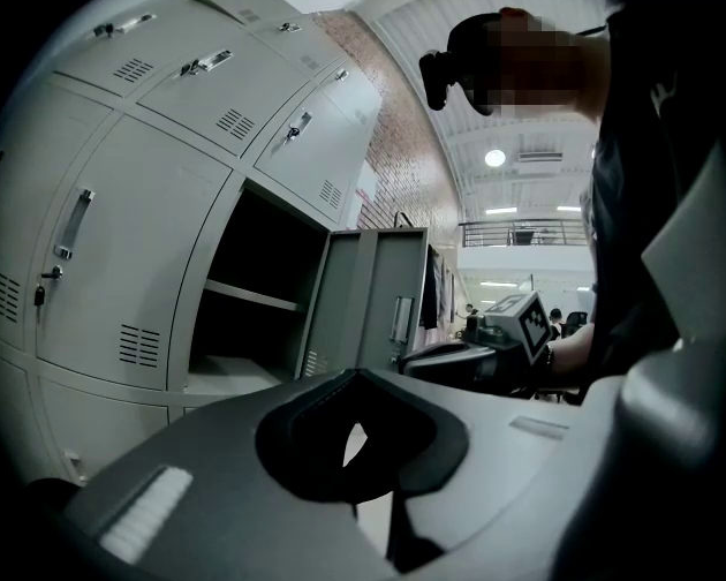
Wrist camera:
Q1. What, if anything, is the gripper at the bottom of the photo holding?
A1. The gripper does not appear to be holding anything.

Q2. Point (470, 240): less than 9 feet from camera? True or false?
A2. False

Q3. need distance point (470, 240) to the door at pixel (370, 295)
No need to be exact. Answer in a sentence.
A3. Going straight from point (470, 240) to the door at pixel (370, 295) covers 15 feet.

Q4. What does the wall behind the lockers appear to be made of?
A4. The wall appears to be made of brick.

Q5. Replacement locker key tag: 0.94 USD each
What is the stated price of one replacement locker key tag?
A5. The stated price is 0.94 USD each.

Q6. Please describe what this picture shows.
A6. A wide-angle view shows a gripper in front of a bank of grey lockers, one of which stands open, with a person in dark clothing at the right and a brick wall and bright hall behind.

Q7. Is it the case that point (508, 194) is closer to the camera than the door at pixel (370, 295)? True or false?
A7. False

